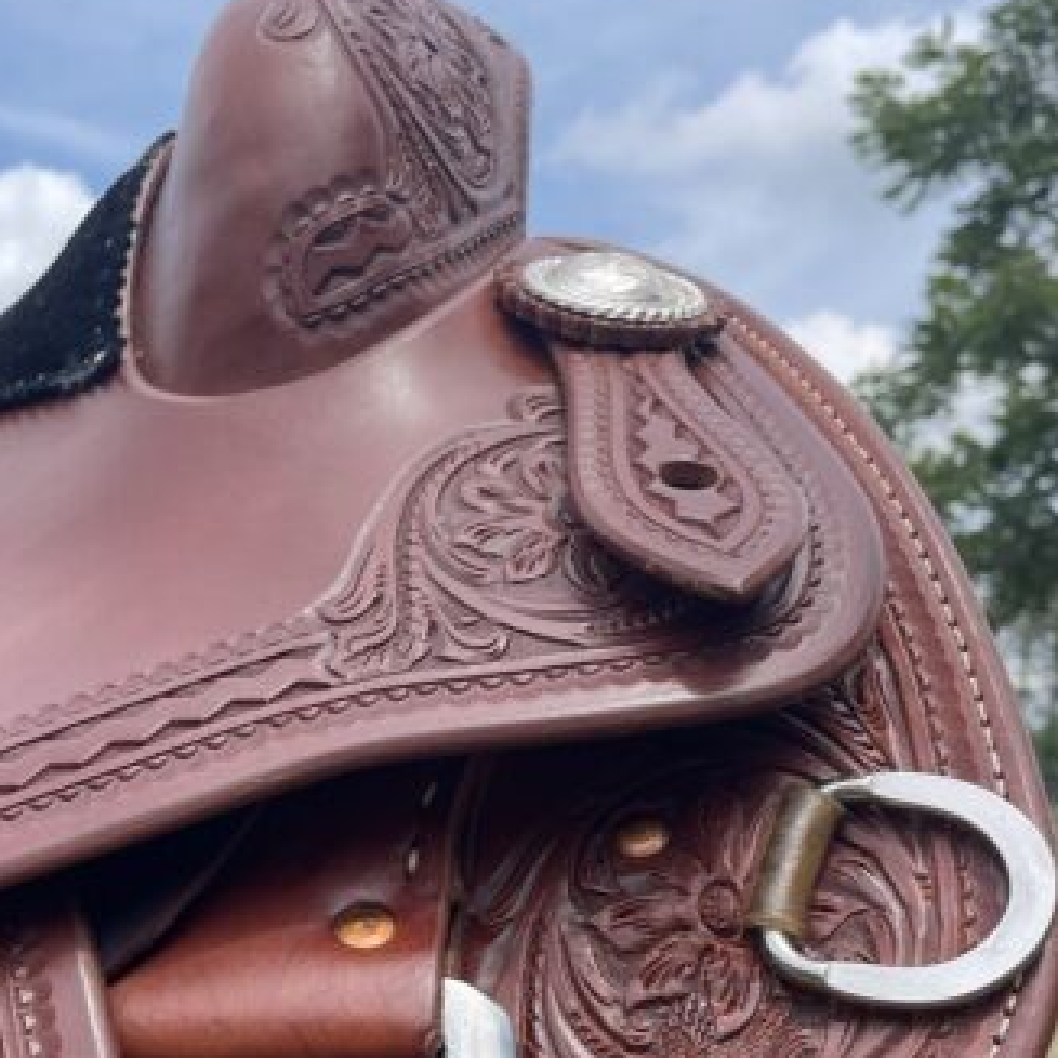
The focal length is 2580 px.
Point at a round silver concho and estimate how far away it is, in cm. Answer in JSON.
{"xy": [611, 300], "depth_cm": 50.4}
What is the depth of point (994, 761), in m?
0.457
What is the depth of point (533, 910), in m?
0.443
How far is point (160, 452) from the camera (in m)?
0.503
